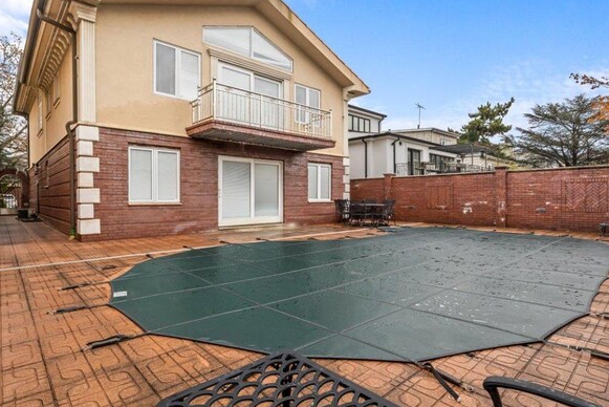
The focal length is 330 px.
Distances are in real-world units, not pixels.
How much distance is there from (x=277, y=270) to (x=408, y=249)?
319cm

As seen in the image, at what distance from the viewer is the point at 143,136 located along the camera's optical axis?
317 inches

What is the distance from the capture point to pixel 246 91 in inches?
351

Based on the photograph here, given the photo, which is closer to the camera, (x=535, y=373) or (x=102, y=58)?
(x=535, y=373)

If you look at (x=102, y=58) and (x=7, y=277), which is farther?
(x=102, y=58)

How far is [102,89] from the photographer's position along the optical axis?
7.44 metres

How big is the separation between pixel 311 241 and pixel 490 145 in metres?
26.7

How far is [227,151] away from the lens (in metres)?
9.77

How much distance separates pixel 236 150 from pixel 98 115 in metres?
3.70

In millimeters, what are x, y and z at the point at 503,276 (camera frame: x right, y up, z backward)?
(2671, -979, -4574)

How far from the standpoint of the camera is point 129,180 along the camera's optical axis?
784 cm

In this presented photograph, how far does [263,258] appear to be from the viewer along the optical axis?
5.69 meters

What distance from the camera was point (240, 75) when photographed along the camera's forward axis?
10187 millimetres

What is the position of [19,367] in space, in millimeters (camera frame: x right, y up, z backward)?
(-1829, -1052, -2081)

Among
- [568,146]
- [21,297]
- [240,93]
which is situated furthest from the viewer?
[568,146]

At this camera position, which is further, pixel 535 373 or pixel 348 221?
pixel 348 221

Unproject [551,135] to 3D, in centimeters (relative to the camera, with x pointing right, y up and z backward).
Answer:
(1513, 414, -2091)

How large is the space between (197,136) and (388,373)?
322 inches

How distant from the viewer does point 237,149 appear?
998cm

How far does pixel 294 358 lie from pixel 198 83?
9.01m

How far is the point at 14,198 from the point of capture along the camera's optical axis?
22.9 metres

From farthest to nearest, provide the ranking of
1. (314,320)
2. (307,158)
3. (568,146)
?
(568,146)
(307,158)
(314,320)

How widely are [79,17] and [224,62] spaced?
145 inches
